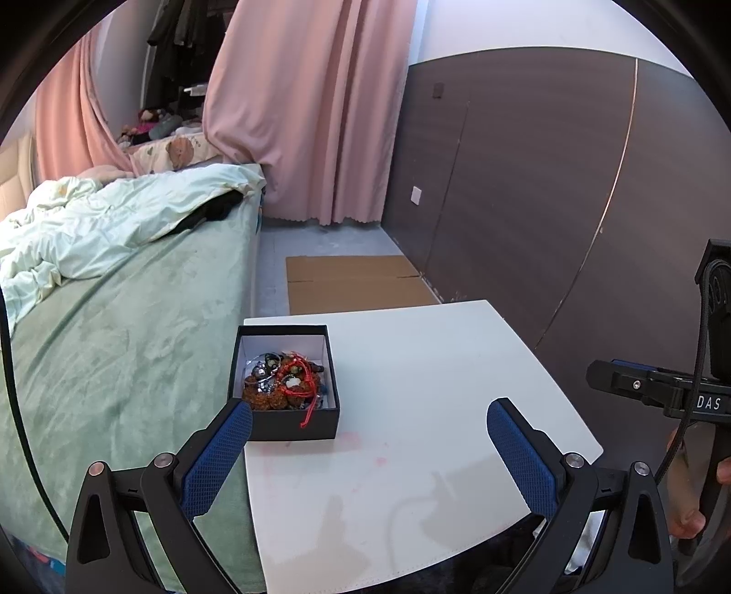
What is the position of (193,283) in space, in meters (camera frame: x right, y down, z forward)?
(-0.319, -0.063, 0.440)

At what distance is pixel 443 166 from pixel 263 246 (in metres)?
1.040

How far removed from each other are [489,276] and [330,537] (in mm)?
973

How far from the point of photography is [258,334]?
0.304 meters

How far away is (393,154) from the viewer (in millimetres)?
1581

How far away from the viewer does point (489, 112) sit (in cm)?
78.5

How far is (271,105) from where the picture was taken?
112.3cm

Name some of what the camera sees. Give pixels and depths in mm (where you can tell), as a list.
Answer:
- small black box (292,425): 240 mm
- bed (128,366): 274 mm
- pale rumpled quilt (115,224)
- dark wood-grain wall (526,182): 722 mm
- white table (435,366): 373 mm

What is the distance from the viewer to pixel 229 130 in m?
1.088

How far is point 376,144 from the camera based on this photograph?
1431 mm

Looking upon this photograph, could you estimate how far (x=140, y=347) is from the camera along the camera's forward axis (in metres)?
0.304

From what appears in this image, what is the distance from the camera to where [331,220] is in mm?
1859

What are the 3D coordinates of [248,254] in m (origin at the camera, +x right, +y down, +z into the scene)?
(-0.278, -0.147, 0.602)

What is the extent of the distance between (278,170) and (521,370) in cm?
156.0

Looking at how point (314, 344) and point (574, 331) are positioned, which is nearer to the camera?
point (314, 344)

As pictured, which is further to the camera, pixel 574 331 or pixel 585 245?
pixel 574 331

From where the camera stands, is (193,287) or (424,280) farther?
(424,280)

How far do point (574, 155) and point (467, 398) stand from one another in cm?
73.9
